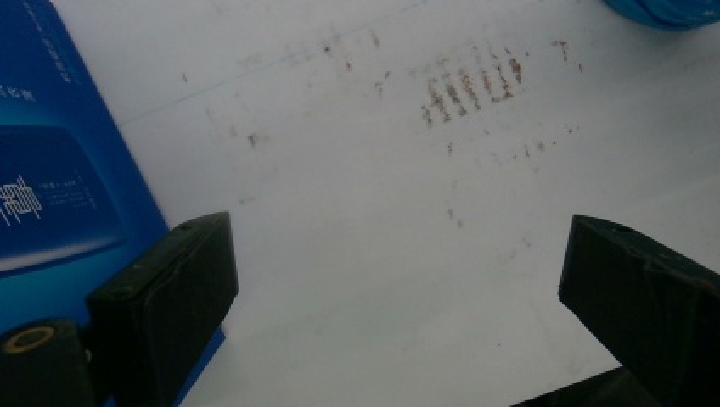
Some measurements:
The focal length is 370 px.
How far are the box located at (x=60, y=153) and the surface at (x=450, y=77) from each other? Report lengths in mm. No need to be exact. around 226 millimeters
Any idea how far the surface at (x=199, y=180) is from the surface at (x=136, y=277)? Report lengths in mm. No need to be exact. around 196 millimeters
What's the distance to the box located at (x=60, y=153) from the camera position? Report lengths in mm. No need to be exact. around 183 millimeters
